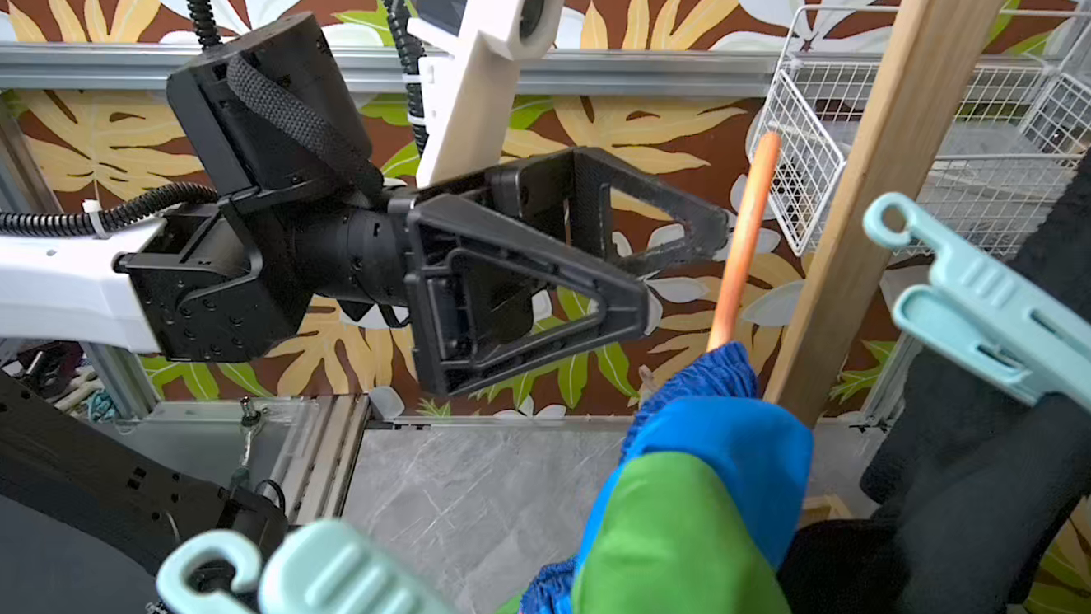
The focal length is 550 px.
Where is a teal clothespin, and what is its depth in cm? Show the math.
Pixel: (978, 314)
Edges: (987, 380), (1046, 293)
Size in the image = √((1046 − 987)² + (380 − 293)²) = 105 px
True size ≈ 2.6 cm
Depth = focal length × true size ÷ size in the image = 550 × 2.6 ÷ 105 = 13.6 cm
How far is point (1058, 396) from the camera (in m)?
0.134
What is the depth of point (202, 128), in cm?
24.3
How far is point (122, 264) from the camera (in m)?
0.262
